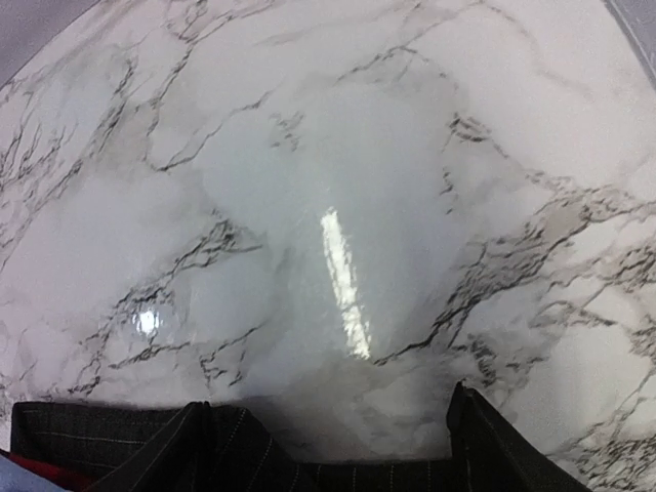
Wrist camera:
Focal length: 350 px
> Range to point column 540, row 240, in inches?
4
> Point column 564, row 467 or point column 198, row 31, which one's closer?
point column 564, row 467
> Please tell me the depth of point column 587, row 340 as seen from the camera. (in inches)
3
> From this vantage point, how far off is point column 494, row 305, in inches?
4
> From where the camera is, is point column 538, row 362 the more distant one compared to point column 85, row 78? (yes/no)
No
> What distance is there between point column 540, row 240 and point column 198, row 31, in inches?
6
